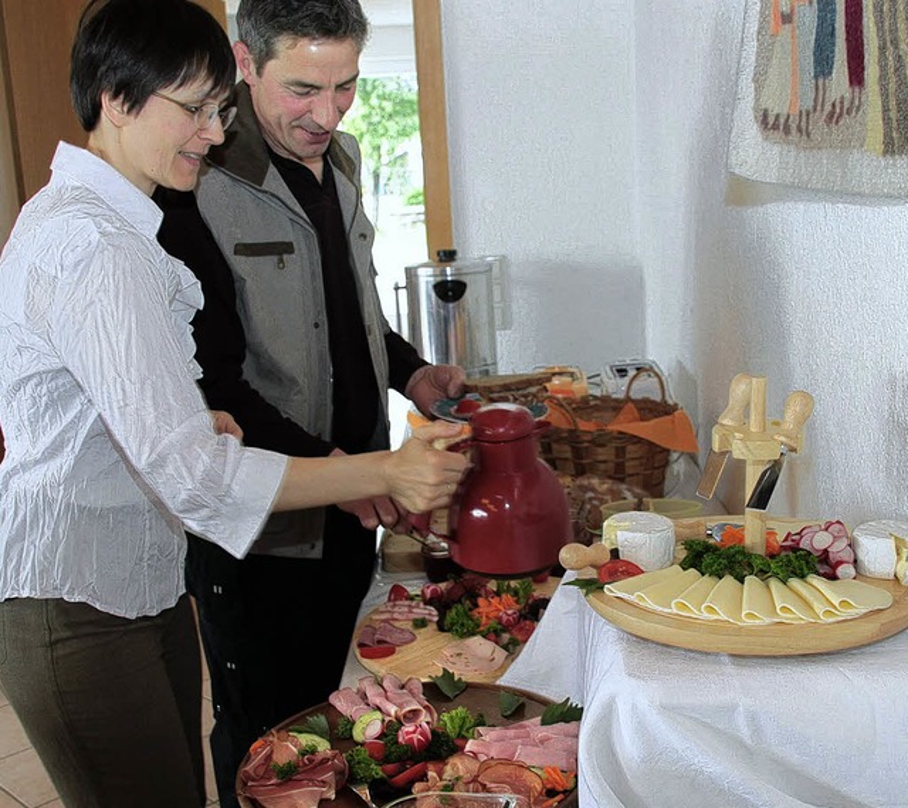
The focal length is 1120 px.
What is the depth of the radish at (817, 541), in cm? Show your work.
Endpoints: (801, 547), (831, 533)
Physical size ≈ 2.7 cm
Apparent size = √((831 − 801)² + (547 − 533)²) = 33 px
Distance = focal length × physical size / apparent size = 1120 × 2.7 / 33 = 91.6 cm
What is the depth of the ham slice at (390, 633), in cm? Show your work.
Endpoints: (356, 634), (415, 635)
Physical size ≈ 7.3 cm
Apparent size = √((415 − 356)² + (635 − 634)²) = 59 px
Distance = focal length × physical size / apparent size = 1120 × 7.3 / 59 = 138.6 cm
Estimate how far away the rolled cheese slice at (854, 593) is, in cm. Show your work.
Endpoints: (810, 585), (890, 592)
Physical size ≈ 5.8 cm
Apparent size = √((890 − 810)² + (592 − 585)²) = 80 px
Distance = focal length × physical size / apparent size = 1120 × 5.8 / 80 = 81.2 cm
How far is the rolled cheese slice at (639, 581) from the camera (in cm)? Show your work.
Endpoints: (606, 594), (682, 570)
Physical size ≈ 6.2 cm
Apparent size = √((682 − 606)² + (594 − 570)²) = 80 px
Distance = focal length × physical size / apparent size = 1120 × 6.2 / 80 = 86.8 cm
